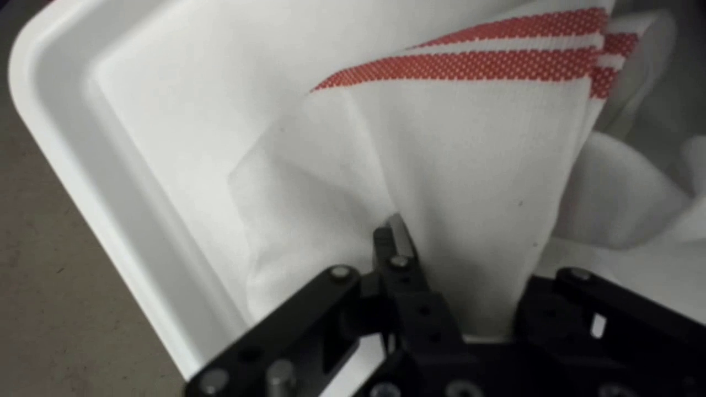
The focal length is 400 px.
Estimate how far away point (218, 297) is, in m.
0.202
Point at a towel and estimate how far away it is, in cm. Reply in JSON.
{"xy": [442, 135], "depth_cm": 13.9}
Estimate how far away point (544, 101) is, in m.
0.128
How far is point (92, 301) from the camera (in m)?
1.087
